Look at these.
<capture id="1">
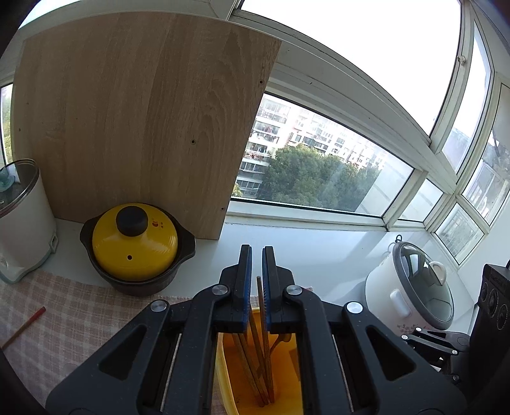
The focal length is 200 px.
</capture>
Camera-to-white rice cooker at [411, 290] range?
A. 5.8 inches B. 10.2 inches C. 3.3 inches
B
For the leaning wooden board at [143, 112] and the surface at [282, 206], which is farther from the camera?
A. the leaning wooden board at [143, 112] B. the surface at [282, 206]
B
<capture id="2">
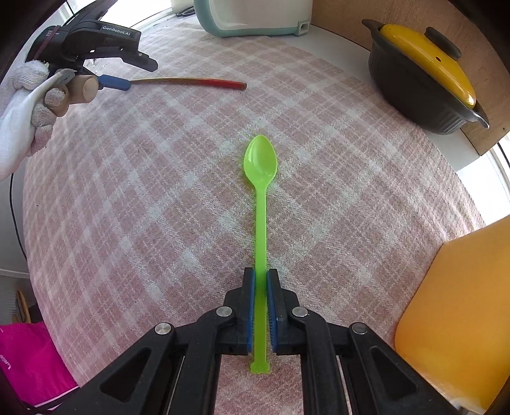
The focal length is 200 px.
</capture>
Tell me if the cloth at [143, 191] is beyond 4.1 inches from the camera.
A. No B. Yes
B
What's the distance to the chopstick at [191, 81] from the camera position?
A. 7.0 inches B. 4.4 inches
A
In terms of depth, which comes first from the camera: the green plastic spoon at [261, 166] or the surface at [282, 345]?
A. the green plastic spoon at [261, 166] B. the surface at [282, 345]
B
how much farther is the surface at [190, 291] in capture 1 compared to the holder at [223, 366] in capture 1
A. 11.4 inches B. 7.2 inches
B
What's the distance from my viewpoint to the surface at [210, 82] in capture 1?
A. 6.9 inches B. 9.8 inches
B
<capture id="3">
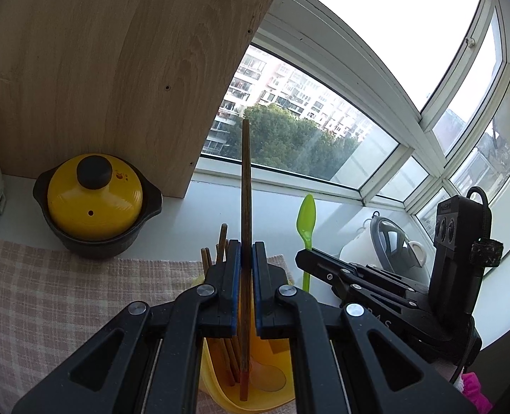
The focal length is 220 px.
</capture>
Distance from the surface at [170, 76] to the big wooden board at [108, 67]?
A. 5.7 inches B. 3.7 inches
B
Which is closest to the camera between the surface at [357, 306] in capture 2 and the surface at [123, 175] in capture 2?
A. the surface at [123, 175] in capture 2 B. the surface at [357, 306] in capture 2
B
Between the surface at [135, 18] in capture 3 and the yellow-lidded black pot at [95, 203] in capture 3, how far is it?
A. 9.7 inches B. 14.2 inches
A
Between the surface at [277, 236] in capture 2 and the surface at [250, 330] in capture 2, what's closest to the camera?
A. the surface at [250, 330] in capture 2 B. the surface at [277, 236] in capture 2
A
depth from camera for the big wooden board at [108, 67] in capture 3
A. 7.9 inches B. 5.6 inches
A
